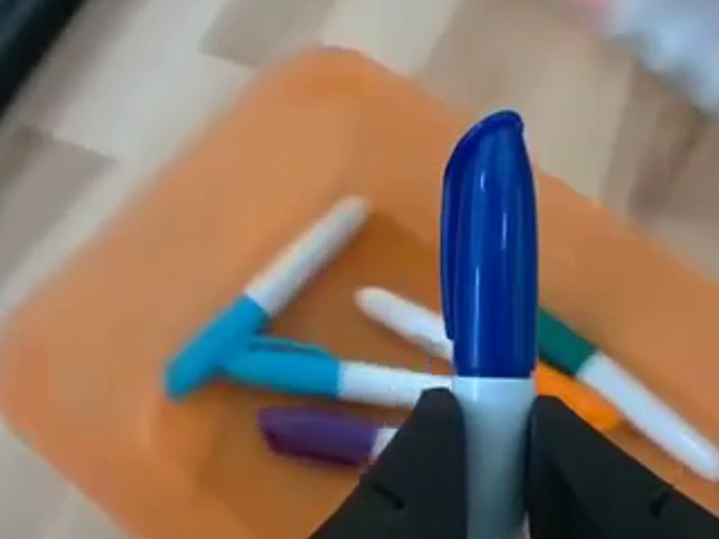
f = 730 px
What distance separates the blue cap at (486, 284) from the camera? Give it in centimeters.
around 9.7 cm

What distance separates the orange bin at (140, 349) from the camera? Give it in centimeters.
around 23.1 cm

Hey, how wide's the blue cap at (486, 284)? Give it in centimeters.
around 1.3 cm

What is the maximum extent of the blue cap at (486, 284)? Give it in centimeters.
around 3.6 cm

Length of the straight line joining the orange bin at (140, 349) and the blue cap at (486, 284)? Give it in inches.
around 6.6 in

